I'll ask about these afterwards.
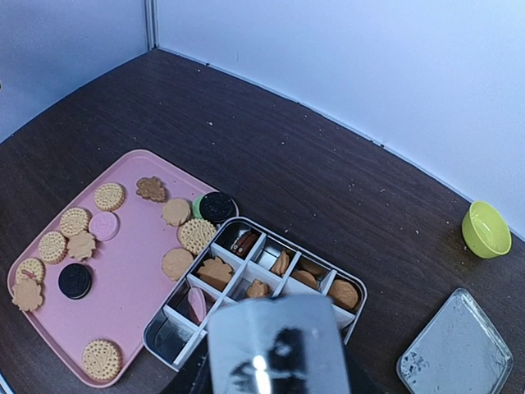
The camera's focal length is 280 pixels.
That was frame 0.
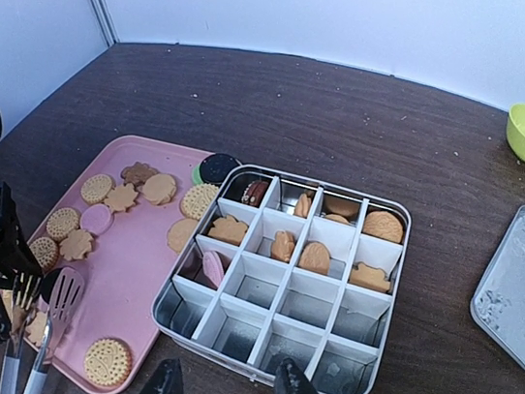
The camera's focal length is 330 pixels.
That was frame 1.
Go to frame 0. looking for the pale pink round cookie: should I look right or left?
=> left
